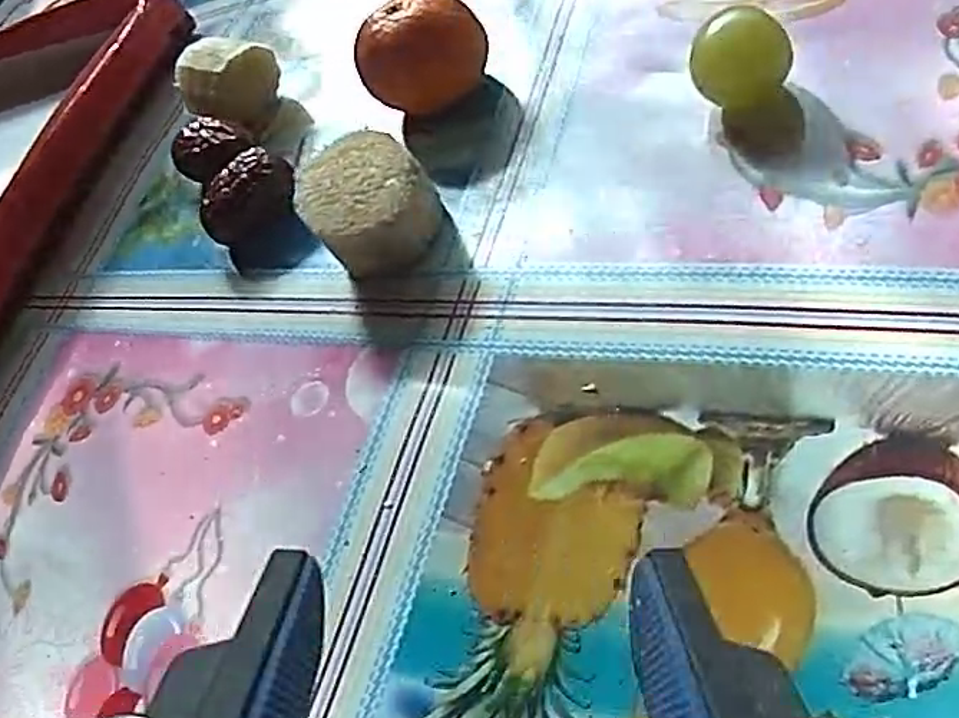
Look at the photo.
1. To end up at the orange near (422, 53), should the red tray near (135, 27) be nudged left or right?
right
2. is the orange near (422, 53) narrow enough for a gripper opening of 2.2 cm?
no
